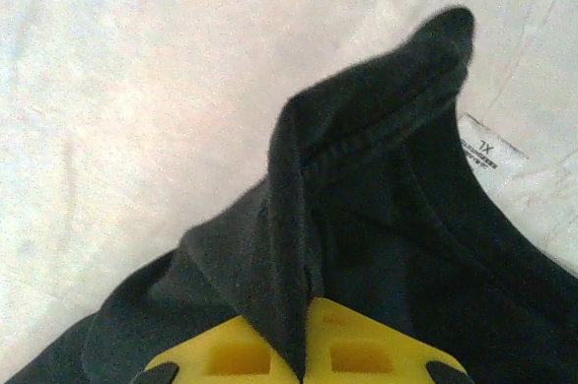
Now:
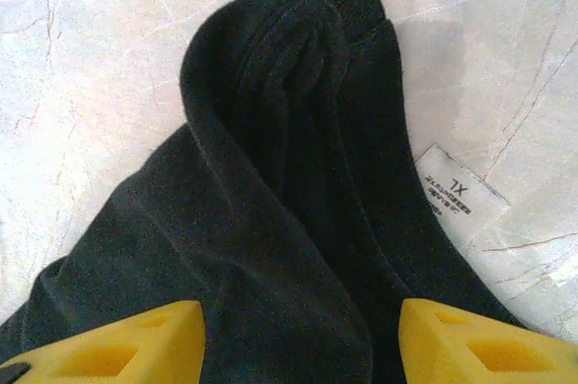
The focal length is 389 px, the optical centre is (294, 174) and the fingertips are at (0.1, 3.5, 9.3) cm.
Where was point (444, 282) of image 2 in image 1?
[478, 222]
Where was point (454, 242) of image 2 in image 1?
[488, 193]
